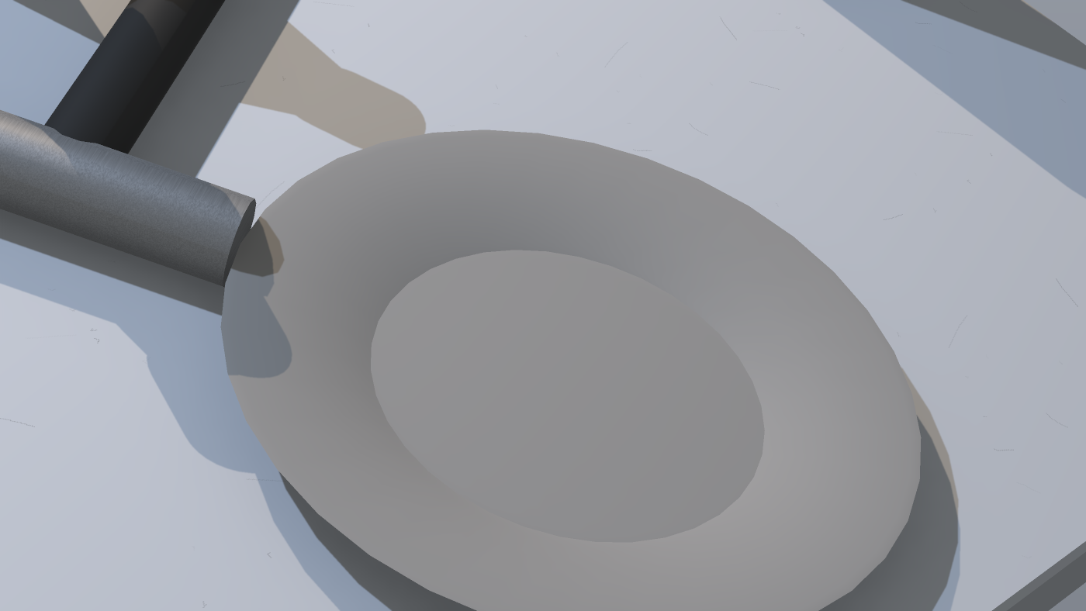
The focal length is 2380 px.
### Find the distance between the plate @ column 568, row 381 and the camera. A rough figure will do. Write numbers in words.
Six hundred ninety millimetres.

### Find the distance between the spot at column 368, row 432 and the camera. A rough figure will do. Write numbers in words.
Six hundred forty-nine millimetres.

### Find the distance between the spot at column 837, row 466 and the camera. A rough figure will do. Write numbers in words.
Six hundred eighty-one millimetres.

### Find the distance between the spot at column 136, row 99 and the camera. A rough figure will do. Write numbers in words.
Seven hundred seven millimetres.

